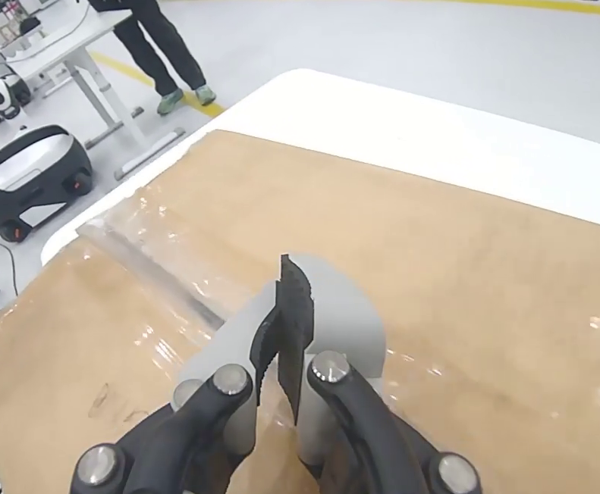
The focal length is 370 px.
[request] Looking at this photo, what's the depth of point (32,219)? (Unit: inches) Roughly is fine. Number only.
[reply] 74
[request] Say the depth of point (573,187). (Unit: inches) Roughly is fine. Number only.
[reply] 14
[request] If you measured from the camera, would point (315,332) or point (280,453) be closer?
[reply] point (315,332)
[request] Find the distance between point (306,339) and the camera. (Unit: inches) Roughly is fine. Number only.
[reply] 4
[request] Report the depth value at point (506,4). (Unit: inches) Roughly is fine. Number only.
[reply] 78
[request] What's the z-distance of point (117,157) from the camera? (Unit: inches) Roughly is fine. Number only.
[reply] 87
